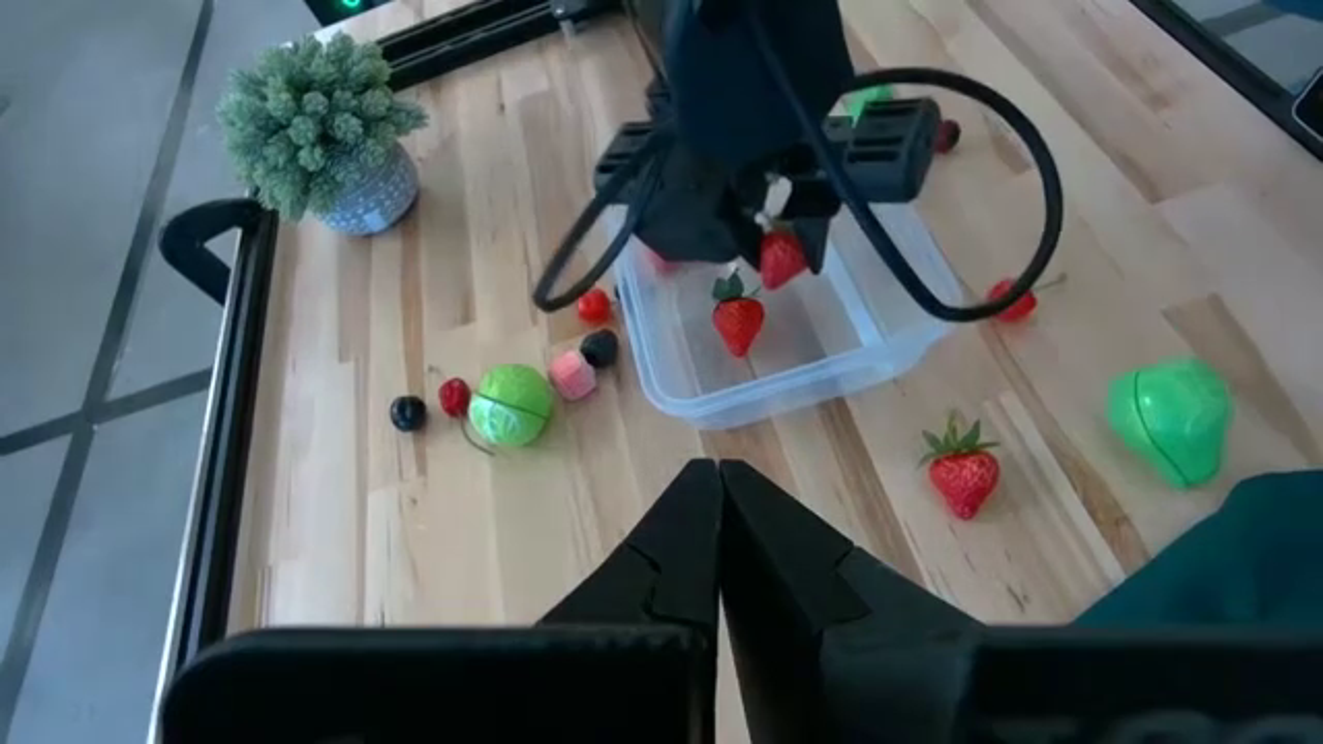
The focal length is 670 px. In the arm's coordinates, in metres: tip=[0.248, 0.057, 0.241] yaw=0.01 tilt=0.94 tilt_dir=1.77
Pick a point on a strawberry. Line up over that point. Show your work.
Strawberry: at (736, 313)
Where the gripper would land: (824, 694)
Gap right in the image: about -0.026 m
Gap up in the image: about 0.211 m
Image right, in the arm's axes = (cos(yaw), sin(yaw)) = (cos(0.01), sin(0.01)) = (1.000, 0.010)
Image up, in the arm's axes = (-sin(yaw), cos(yaw)) = (-0.010, 1.000)
Move = gap right * image right + gap up * image up = -0.026 * (1.000, 0.010) + 0.211 * (-0.010, 1.000) = (-0.028, 0.211) m
Target = tip + move = (0.248, 0.057) + (-0.028, 0.211) = (0.220, 0.268) m
Distance to move = sqrt((-0.028)^2 + 0.211^2) = 0.213 m
Lined up already (within 0.02 m)? 0.213 >= 0.02, so no
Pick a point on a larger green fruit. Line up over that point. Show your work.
Larger green fruit: at (511, 401)
Where the gripper would land: (824, 694)
Gap right in the image: about -0.164 m
Gap up in the image: about 0.163 m
Image right, in the arm's axes = (cos(yaw), sin(yaw)) = (cos(0.01), sin(0.01)) = (1.000, 0.010)
Image up, in the arm's axes = (-sin(yaw), cos(yaw)) = (-0.010, 1.000)
Move = gap right * image right + gap up * image up = -0.164 * (1.000, 0.010) + 0.163 * (-0.010, 1.000) = (-0.166, 0.161) m
Target = tip + move = (0.248, 0.057) + (-0.166, 0.161) = (0.082, 0.218) m
Distance to move = sqrt((-0.166)^2 + 0.161^2) = 0.231 m
Lined up already (within 0.02 m)? 0.231 >= 0.02, so no
